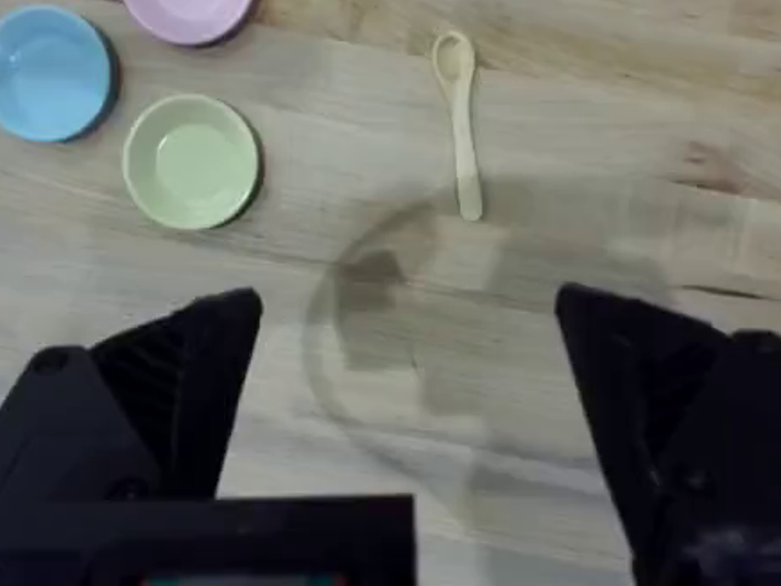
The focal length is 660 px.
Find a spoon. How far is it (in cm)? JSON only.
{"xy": [454, 51], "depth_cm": 38.3}
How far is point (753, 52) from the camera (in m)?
0.382
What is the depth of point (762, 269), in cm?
38.7
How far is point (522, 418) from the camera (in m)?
0.396
